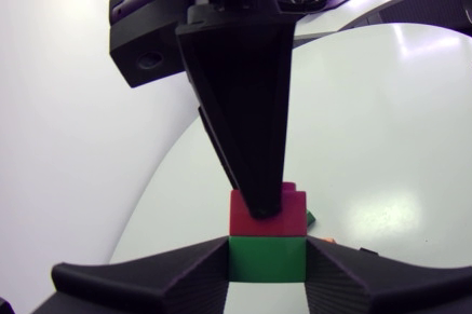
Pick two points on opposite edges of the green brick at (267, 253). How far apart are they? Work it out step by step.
Real size ≈ 1.9 cm
Opposite edges: (267, 236), (267, 282)
Apparent size = 282 - 236 = 46 px
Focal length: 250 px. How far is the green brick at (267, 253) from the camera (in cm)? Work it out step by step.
Distance from the camera = focal length * real size / apparent size = 250 * 1.9 / 46 = 10.3 cm
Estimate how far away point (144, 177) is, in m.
0.73
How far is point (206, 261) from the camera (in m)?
0.07
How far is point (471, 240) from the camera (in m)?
0.17
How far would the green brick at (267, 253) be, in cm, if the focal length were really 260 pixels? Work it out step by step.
Distance from the camera = focal length * real size / apparent size = 260 * 1.9 / 46 = 10.7 cm
